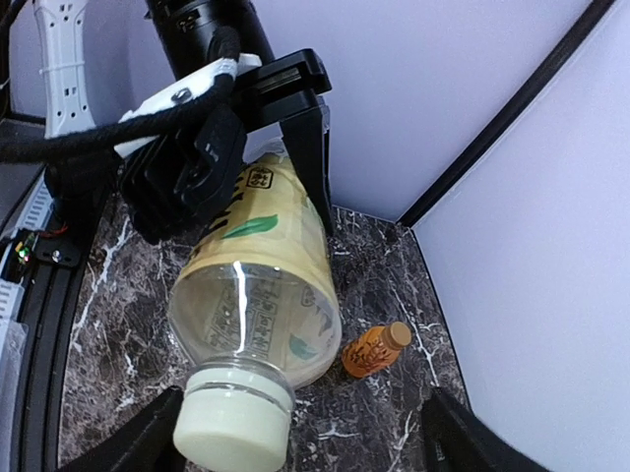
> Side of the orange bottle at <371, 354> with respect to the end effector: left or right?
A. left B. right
B
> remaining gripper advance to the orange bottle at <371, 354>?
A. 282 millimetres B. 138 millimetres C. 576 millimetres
A
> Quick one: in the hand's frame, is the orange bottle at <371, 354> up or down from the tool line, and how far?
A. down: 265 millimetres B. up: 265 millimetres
A
